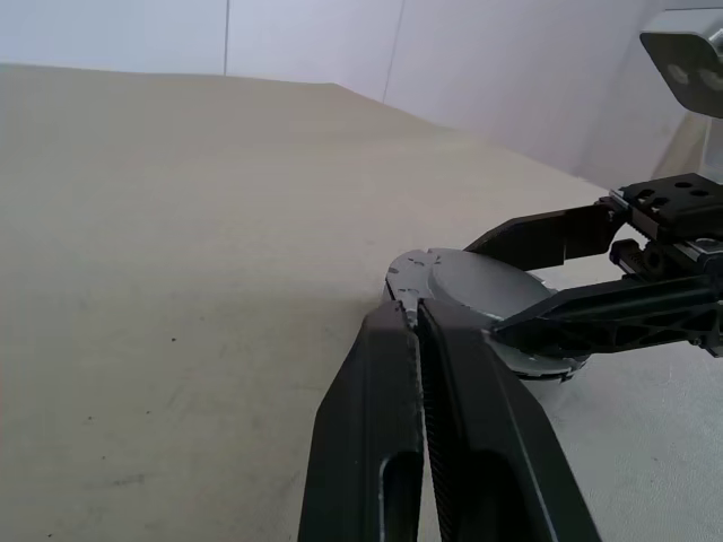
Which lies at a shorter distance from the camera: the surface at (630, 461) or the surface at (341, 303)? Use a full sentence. Between the surface at (341, 303) and the surface at (630, 461), the nearer to the camera turns out to be the surface at (630, 461).
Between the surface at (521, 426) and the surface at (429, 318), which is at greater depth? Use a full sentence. Ranking the surface at (521, 426) and the surface at (429, 318) by depth, the farther comes out as the surface at (429, 318).
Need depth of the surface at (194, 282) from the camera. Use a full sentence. The distance from the camera to the surface at (194, 282) is 223 mm.
